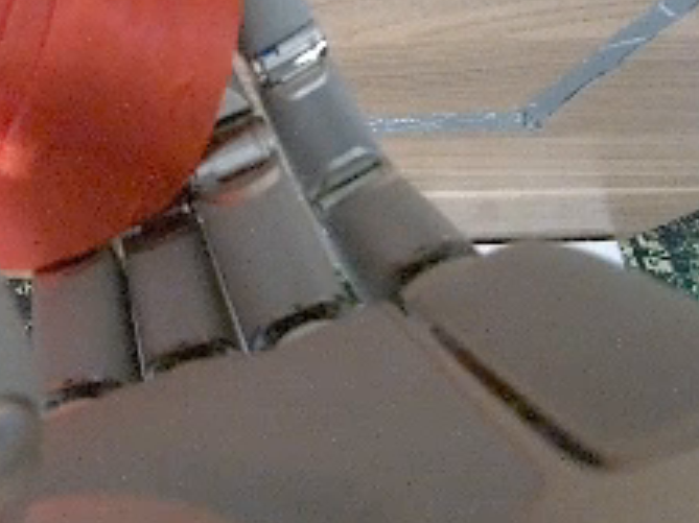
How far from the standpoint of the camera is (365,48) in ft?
0.960

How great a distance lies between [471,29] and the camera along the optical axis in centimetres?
29.6

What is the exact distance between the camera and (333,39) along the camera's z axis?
280mm

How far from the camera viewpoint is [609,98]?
1.271 ft

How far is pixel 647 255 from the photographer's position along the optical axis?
723 mm

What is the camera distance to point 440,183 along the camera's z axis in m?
0.465
